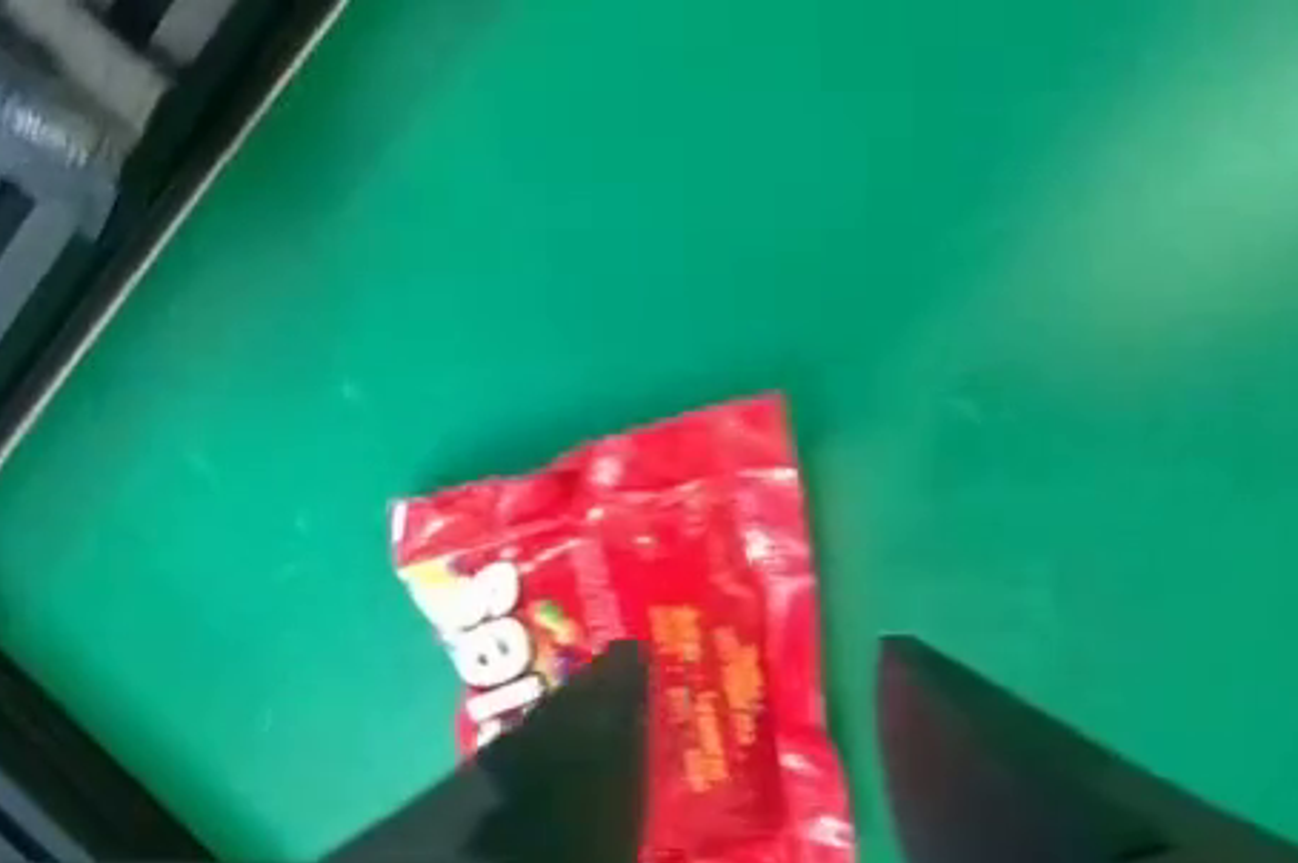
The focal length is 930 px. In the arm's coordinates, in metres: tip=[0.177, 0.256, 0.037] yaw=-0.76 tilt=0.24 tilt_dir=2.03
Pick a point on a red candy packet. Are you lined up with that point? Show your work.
Red candy packet: at (636, 544)
Spot straight below the gripper: (803, 600)
Gap right in the picture ≈ -0.025 m
Gap up in the picture ≈ 0.008 m
Picture right, in the arm's axes = (cos(yaw), sin(yaw)) = (cos(-0.76), sin(-0.76)) = (0.725, -0.689)
Picture up, in the arm's axes = (-sin(yaw), cos(yaw)) = (0.689, 0.725)
Move = gap right × picture right + gap up × picture up = -0.025 × (0.725, -0.689) + 0.008 × (0.689, 0.725) = (-0.013, 0.023) m
Goal = tip + move = (0.177, 0.256) + (-0.013, 0.023) = (0.164, 0.279) m
Distance to move = √((-0.013)² + 0.023²) = 0.026 m
Lined up (within 0.02 m)? 0.026 ≥ 0.02, so no
